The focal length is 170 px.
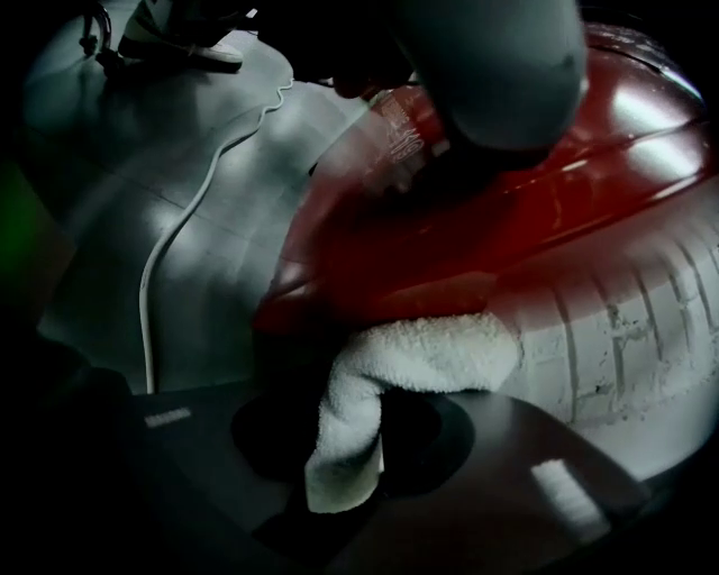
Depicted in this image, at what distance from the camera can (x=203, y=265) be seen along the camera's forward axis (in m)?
0.126

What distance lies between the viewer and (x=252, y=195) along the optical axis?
184 mm

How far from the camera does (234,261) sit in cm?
14.6

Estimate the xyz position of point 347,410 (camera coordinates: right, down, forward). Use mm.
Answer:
(-5, 64, 72)

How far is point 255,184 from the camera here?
0.631 feet

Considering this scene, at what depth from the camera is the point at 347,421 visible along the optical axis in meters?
0.072

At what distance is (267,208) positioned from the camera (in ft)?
0.628

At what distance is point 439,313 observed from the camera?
0.217 ft

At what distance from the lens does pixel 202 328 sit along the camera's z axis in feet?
0.369

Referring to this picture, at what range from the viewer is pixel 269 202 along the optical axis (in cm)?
19.6

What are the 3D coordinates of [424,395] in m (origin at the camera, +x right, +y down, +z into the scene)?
(0.028, 0.049, 0.062)
